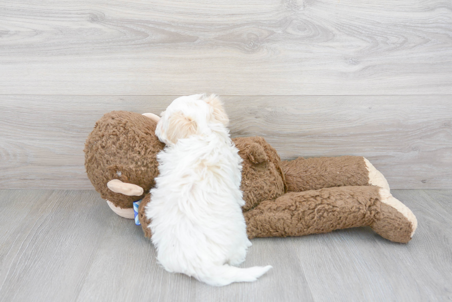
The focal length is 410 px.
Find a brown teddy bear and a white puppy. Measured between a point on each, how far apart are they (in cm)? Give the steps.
Brown teddy bear: pixel (262, 185), depth ≈ 62.8 cm
White puppy: pixel (199, 195), depth ≈ 55.4 cm
Gap across the image ≈ 9.2 cm
Depth gap = 62.8 − 55.4 = 7.4 cm
Straight-line distance = √(gap across the image² + depth gap²) = √(9.2² + 7.4²) = 11.8 cm
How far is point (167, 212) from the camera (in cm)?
56.2
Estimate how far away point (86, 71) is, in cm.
68.4
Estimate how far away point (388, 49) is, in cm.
68.0
